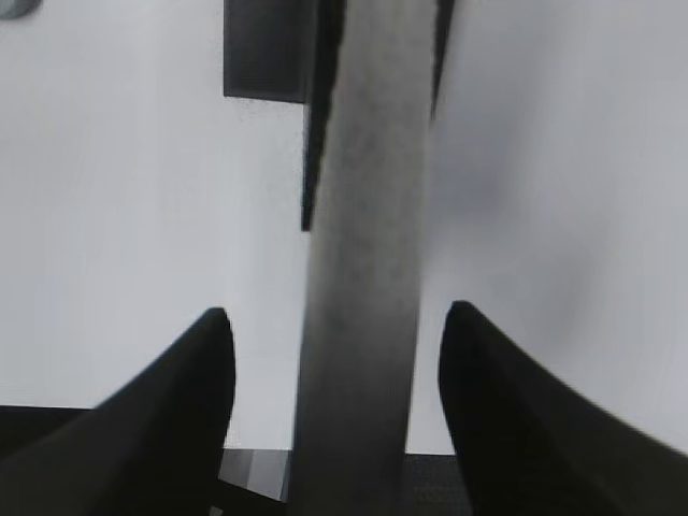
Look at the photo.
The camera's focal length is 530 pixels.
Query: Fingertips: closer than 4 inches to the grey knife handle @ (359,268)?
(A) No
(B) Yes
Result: B
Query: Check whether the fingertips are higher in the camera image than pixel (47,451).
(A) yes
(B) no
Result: A
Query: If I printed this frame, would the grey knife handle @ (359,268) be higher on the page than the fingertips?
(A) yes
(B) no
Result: A
